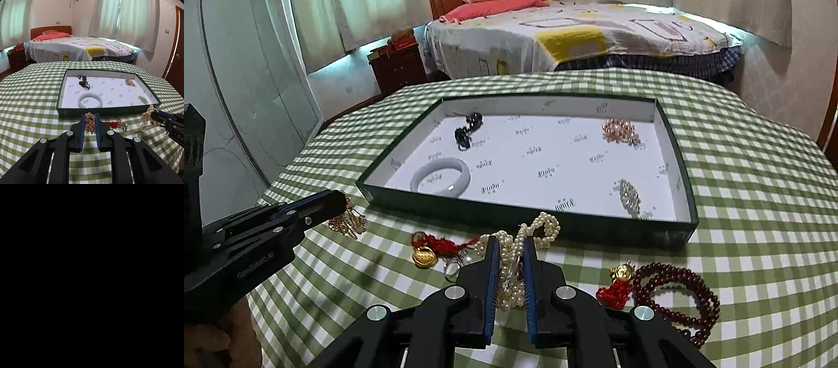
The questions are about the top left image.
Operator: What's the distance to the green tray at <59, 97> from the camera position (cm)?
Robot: Approx. 21.2 cm
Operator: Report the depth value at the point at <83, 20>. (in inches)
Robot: Approx. 73.9 in
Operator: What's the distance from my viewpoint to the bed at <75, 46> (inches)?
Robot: Approx. 24.2 in
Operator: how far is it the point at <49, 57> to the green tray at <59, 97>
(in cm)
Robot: Approx. 93.0 cm
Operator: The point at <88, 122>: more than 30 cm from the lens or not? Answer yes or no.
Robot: No
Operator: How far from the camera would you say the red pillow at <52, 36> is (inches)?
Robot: Approx. 62.2 in
